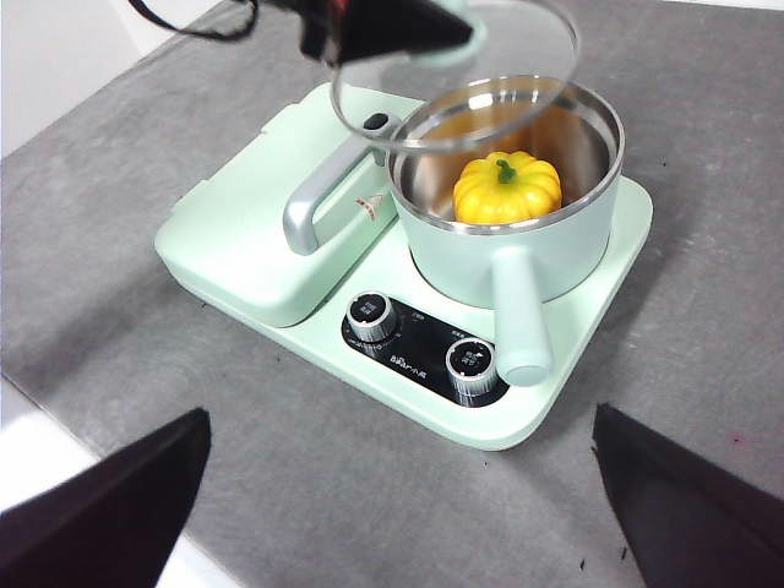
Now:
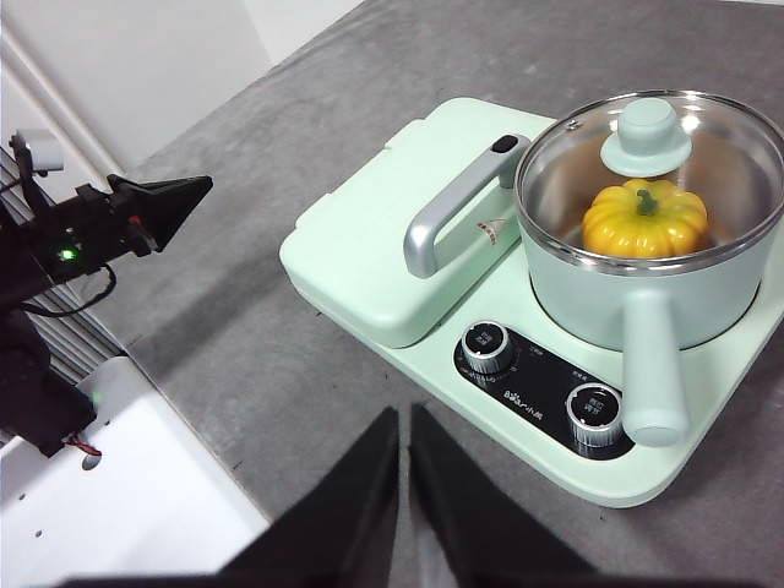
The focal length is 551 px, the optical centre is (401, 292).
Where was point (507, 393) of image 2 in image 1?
[393, 358]
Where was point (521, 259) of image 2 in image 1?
[400, 231]
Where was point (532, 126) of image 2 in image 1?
[401, 106]
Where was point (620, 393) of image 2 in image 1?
[493, 345]
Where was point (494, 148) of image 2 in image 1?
[366, 126]
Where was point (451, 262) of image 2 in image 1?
[332, 239]
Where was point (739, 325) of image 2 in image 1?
[593, 275]
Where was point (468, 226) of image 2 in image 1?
[347, 202]
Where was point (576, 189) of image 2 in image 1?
[446, 164]
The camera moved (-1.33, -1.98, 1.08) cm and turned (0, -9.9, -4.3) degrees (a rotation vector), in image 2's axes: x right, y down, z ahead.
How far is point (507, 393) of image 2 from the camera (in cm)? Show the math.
Same point in image 1: (393, 358)
Lens distortion: small
Without the rotation = (393, 358) rotated by (0, 9.9, 4.3) degrees = (484, 362)
Disparity in y = 362 − 393 = -31 px
Pixels from centre = 362 − 292 = 70 px
Depth = (focal length × move down − pixels from centre × move ahead) ÷ disparity = (551 × (-1.98) − 70 × 1.08) ÷ (-31) = (-1090.98 − 75.6) ÷ (-31) = -1166.58 ÷ (-31) = 37.6 cm
